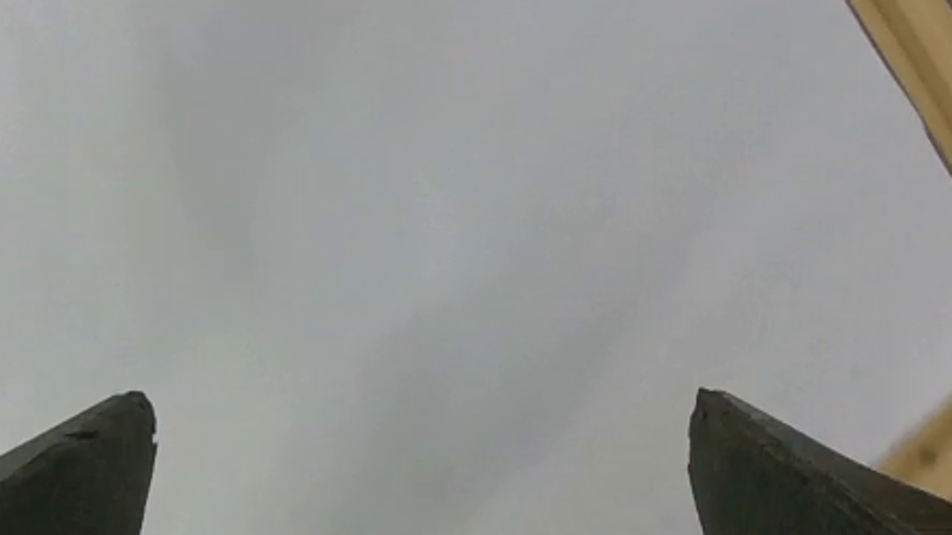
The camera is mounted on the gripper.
Q: Is the white sheet at <166, 108> within a radius of 4 in around the gripper fingertips?
A: no
